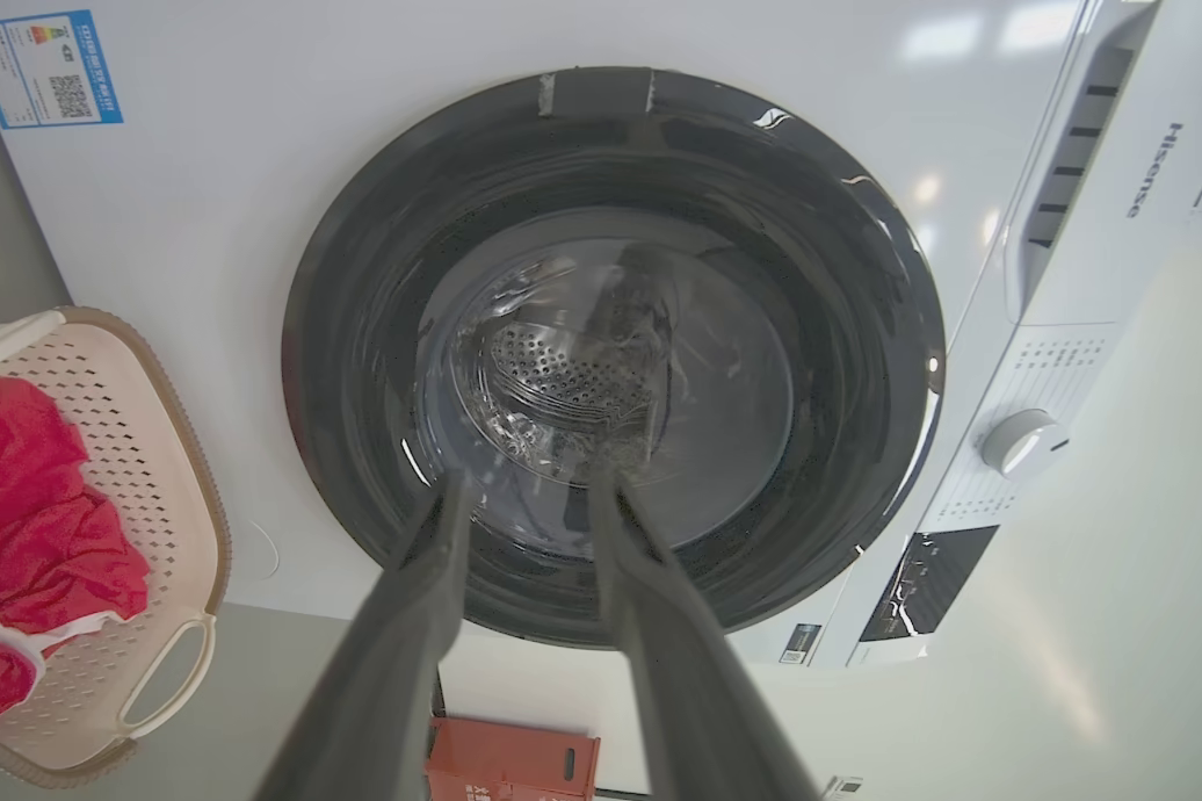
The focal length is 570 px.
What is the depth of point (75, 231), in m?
0.45
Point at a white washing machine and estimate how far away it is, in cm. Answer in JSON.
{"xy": [355, 181], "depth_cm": 38.5}
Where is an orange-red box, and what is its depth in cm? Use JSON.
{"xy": [509, 773], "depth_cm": 181.0}
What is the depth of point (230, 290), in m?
0.47
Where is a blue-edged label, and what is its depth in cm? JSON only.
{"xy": [35, 53], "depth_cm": 37.4}
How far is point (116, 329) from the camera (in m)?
0.43
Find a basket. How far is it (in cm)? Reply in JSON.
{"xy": [60, 738], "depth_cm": 43.9}
